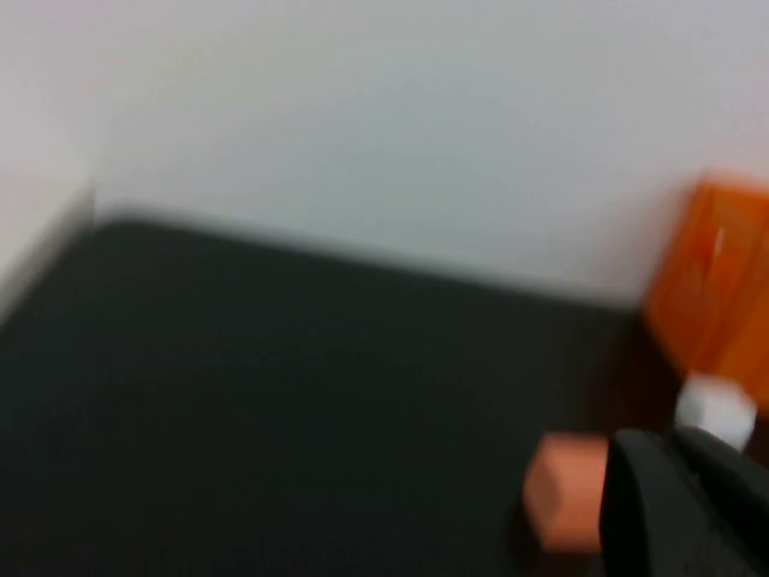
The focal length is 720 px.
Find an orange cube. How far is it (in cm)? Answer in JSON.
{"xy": [705, 309], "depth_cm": 55.3}
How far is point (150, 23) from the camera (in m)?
0.544
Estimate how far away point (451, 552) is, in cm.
36.8
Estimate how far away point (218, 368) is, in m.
0.465
